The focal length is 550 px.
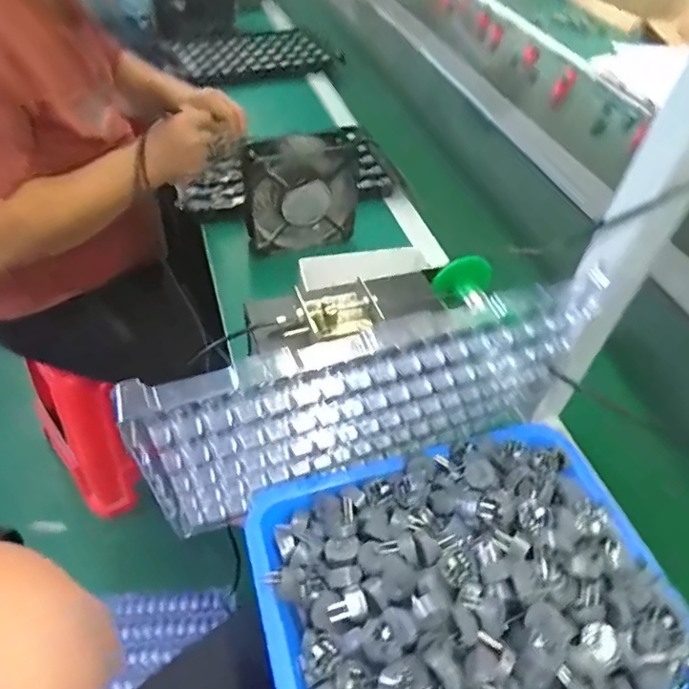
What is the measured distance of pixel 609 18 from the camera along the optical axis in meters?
1.46

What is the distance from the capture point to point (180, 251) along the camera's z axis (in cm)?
86.3

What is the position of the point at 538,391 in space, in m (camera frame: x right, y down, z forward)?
(0.196, 0.048, 0.551)

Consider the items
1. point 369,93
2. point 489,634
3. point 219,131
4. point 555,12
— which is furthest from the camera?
point 555,12

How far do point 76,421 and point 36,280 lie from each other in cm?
45.0

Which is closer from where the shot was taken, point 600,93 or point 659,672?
point 659,672

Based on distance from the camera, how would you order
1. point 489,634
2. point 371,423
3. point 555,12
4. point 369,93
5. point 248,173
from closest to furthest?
point 489,634 < point 371,423 < point 248,173 < point 369,93 < point 555,12

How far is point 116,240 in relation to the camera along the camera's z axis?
777mm

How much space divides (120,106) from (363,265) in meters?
0.61

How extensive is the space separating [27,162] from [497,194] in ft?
5.05

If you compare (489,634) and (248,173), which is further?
(248,173)

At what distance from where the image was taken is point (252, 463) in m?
0.44

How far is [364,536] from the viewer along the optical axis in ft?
1.52

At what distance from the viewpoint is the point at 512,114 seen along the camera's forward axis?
1679mm

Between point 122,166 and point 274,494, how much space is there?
51.9 cm

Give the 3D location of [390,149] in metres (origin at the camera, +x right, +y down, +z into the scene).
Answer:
(0.129, -0.546, 1.525)

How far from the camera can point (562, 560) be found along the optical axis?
0.44 meters

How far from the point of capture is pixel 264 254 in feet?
2.62

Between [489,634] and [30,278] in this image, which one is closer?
[489,634]

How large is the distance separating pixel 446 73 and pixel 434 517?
1.44 m

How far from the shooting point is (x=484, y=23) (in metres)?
1.68

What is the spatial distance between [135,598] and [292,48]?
1.27m

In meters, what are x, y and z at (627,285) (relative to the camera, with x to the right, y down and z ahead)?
(0.246, -0.051, 0.474)
